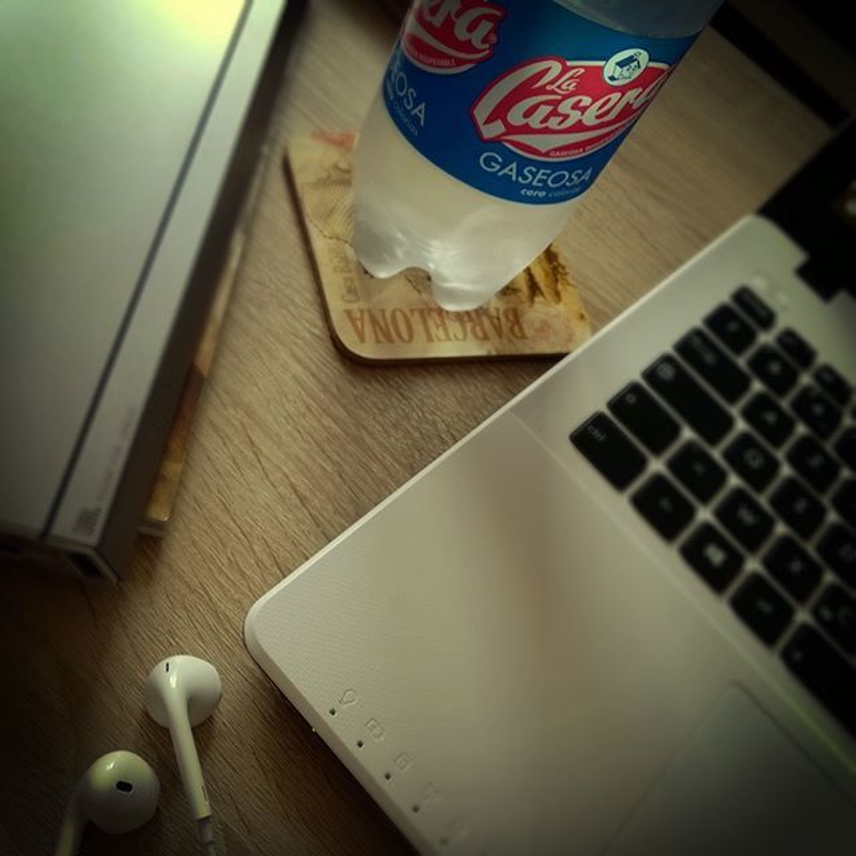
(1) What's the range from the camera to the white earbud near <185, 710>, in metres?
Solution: About 0.263 metres.
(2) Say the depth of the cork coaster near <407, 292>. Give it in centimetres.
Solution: About 33.7 centimetres.
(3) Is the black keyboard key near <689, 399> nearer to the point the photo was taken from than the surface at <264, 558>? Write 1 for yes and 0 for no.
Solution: 0
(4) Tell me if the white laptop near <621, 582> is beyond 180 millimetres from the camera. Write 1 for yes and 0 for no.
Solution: 1
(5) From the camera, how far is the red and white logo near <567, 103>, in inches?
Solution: About 11.1 inches.
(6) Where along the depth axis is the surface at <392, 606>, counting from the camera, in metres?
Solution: About 0.290 metres.
